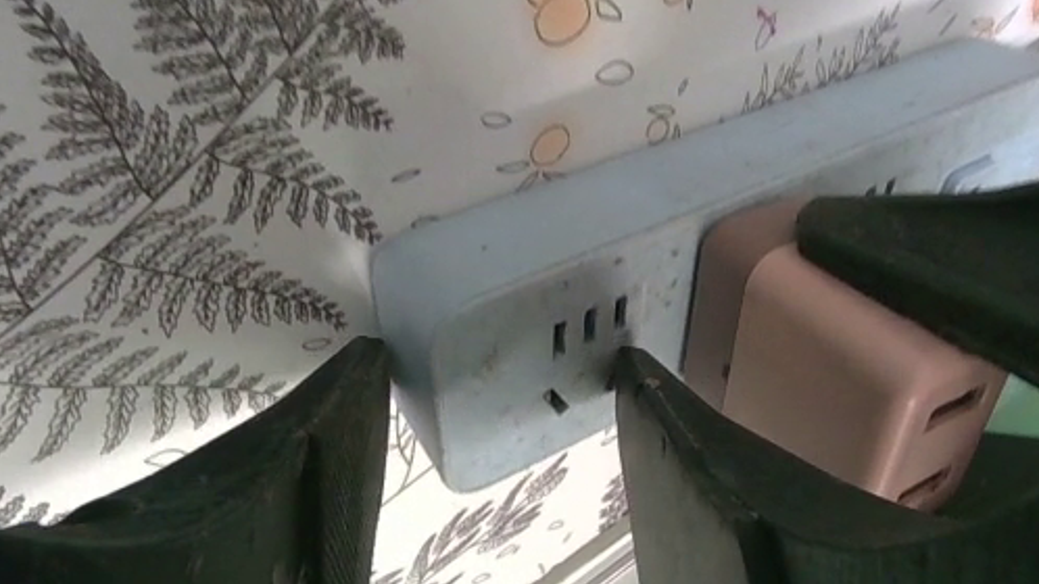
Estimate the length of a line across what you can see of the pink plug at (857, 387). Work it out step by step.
True size ≈ 5.5 cm
Endpoints: (703, 257), (961, 476)
Apparent size = √((961 − 703)² + (476 − 257)²) = 338 px
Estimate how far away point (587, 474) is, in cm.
22.1
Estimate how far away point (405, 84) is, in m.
0.13
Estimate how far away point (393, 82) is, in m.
0.13
